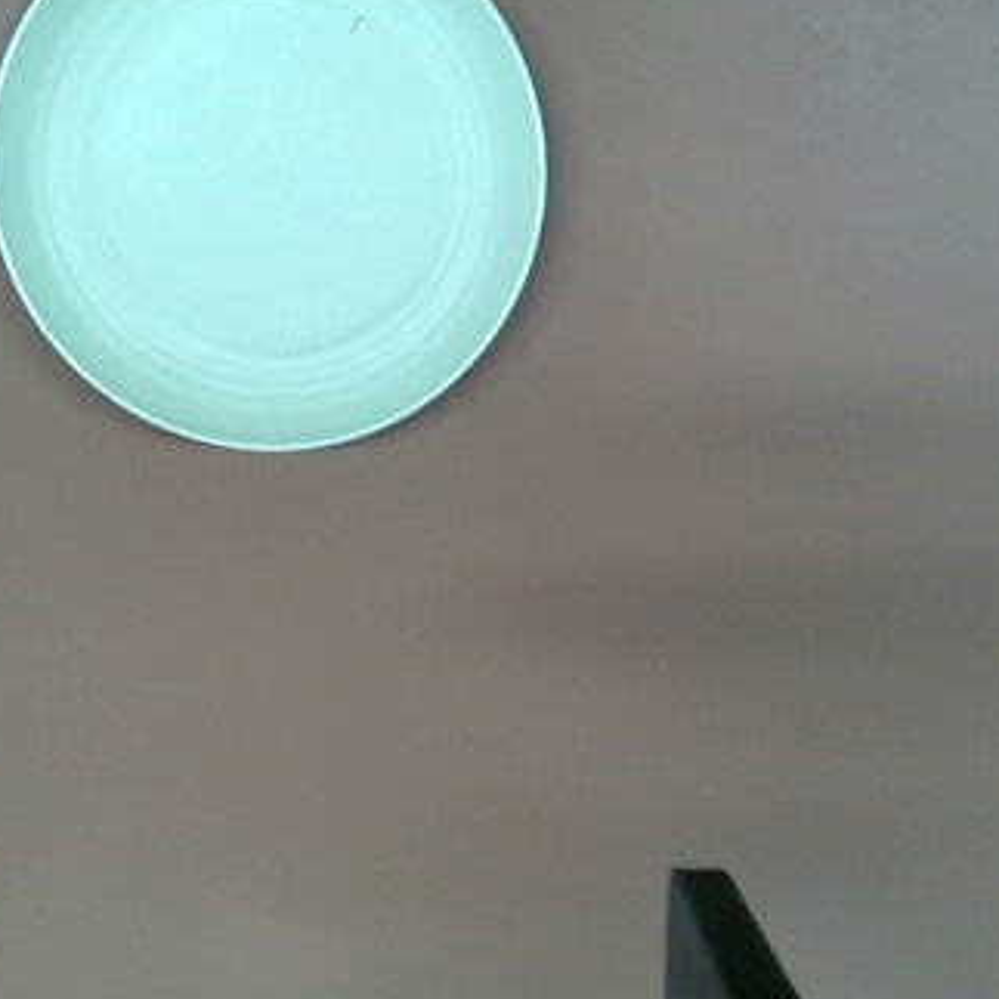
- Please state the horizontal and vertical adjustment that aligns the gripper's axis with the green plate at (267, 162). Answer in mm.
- It's 44 mm to the left and 144 mm up.
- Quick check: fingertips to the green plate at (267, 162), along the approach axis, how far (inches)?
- The green plate at (267, 162): 14.2 in.
